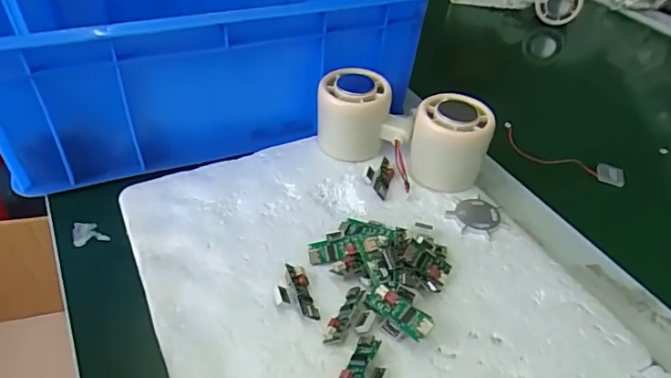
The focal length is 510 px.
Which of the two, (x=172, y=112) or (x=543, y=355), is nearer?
(x=543, y=355)

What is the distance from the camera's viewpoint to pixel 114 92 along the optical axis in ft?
1.16

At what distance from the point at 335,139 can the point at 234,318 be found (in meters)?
0.17

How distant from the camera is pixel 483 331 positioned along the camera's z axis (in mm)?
297

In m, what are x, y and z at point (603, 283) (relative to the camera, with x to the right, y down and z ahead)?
(0.180, 0.063, 0.342)

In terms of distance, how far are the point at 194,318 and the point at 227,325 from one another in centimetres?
2.0

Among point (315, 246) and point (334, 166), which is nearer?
point (315, 246)

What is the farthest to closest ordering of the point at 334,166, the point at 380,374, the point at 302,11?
the point at 334,166 → the point at 302,11 → the point at 380,374

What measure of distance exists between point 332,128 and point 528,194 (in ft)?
0.55

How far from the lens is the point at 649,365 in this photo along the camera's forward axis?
0.29 metres

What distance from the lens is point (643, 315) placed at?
1.060 ft

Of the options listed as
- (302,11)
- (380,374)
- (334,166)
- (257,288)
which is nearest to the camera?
(380,374)

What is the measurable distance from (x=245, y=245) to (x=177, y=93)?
13.7cm

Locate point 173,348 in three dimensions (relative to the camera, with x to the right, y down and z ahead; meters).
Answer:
(-0.090, 0.088, 0.282)

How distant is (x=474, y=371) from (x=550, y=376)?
41 millimetres

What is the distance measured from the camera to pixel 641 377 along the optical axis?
0.28 meters

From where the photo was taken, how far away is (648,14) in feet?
2.25

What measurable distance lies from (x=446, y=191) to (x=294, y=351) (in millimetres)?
172

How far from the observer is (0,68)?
307 millimetres

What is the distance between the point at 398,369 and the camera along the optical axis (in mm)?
278

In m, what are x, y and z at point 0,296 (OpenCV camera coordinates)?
(-0.607, 0.194, 0.921)

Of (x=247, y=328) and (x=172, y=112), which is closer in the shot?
(x=247, y=328)

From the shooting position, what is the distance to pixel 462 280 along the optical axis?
32.4 cm
